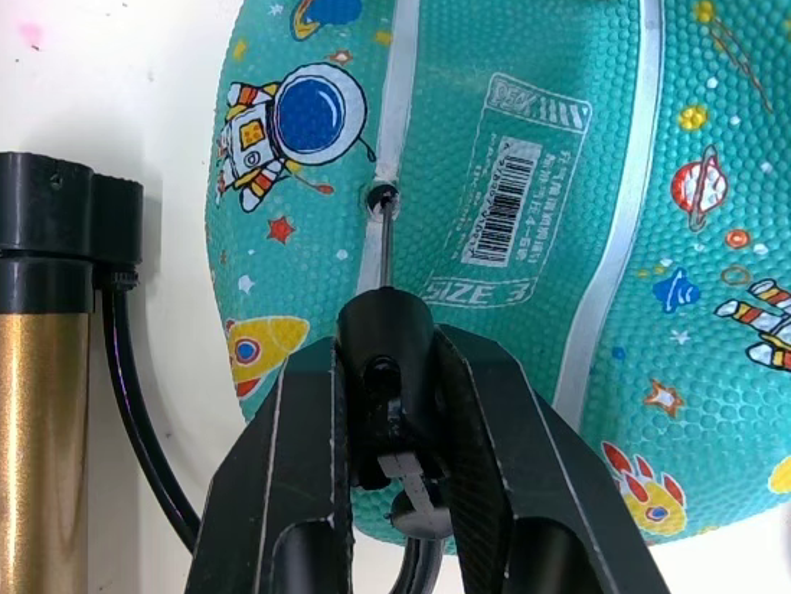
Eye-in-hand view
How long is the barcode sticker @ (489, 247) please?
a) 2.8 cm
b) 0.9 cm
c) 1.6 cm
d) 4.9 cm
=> a)
